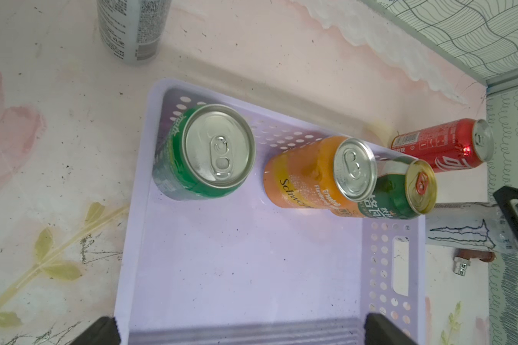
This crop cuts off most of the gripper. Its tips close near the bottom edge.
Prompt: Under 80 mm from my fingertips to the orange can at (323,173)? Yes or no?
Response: no

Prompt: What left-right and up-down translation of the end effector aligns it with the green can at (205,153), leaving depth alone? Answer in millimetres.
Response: 24 mm left, 27 mm up

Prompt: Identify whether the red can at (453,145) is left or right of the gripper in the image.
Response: right

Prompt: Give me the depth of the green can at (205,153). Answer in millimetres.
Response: 174 mm

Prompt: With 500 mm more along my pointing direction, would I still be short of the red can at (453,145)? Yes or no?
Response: no

